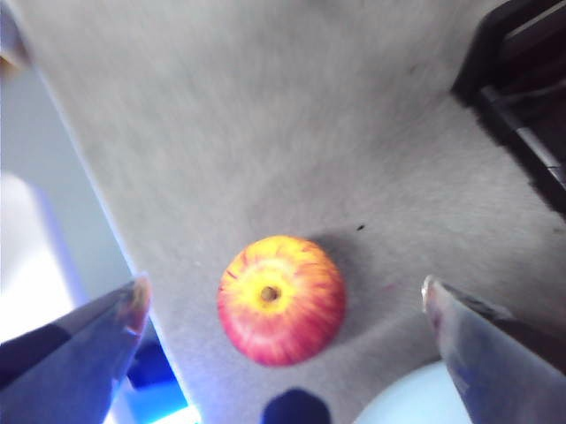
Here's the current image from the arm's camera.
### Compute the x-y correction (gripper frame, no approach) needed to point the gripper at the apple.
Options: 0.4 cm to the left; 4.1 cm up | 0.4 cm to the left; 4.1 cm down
0.4 cm to the left; 4.1 cm down

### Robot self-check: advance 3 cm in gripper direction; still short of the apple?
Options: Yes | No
Yes

